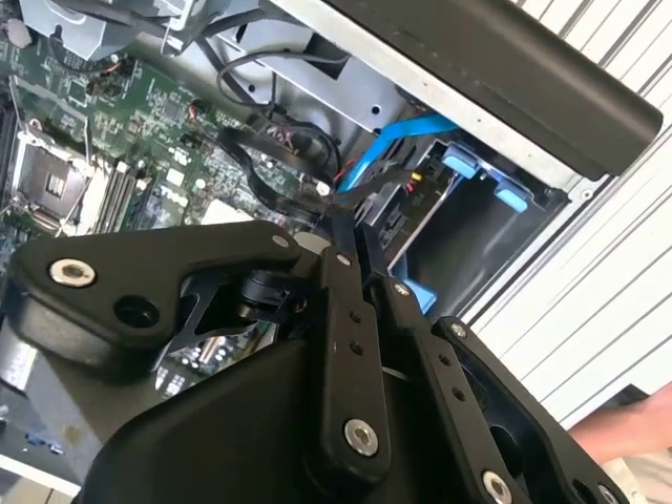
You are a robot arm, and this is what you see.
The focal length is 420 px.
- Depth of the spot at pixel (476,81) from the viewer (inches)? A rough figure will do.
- 7 inches
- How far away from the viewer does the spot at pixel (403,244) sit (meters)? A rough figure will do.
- 0.23 meters
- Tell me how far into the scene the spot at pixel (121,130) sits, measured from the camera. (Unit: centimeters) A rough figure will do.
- 35 centimeters
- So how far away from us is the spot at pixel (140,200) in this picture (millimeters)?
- 366 millimeters
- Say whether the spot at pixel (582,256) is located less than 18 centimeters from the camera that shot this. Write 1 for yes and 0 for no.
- 0
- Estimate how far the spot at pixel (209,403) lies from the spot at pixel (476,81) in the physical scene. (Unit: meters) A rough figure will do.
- 0.16 meters
